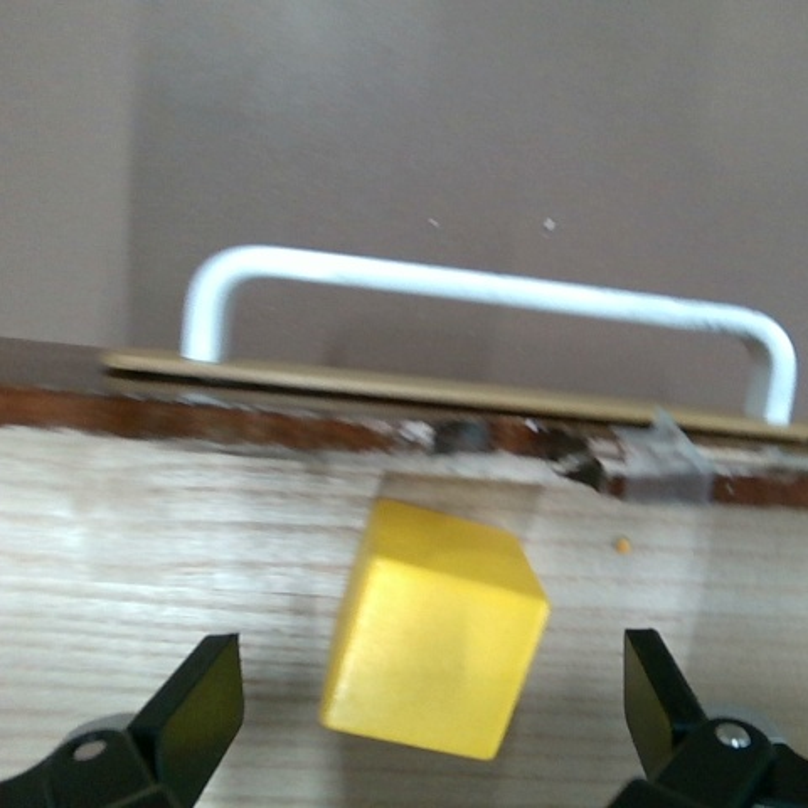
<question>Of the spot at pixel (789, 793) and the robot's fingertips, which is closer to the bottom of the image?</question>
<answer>The spot at pixel (789, 793) is closer to the bottom edge than the robot's fingertips.</answer>
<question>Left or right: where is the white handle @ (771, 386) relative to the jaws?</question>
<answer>To grasp the white handle @ (771, 386), the jaws have to slide right.</answer>
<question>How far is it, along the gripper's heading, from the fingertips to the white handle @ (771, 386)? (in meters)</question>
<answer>The gripper's remaining advance to be level with the white handle @ (771, 386) is 0.028 meters.</answer>
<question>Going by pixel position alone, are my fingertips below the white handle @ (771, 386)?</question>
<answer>Yes.</answer>
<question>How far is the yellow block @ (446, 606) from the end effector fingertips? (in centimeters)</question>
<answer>Right now, the yellow block @ (446, 606) is 1.0 centimeters from the gripper tips.</answer>
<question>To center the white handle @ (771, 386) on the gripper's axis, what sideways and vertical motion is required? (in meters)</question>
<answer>In the gripper's frame, pointing the fingers straight at the white handle @ (771, 386) calls for a shift of 0.096 meters right and 0.063 meters up.</answer>
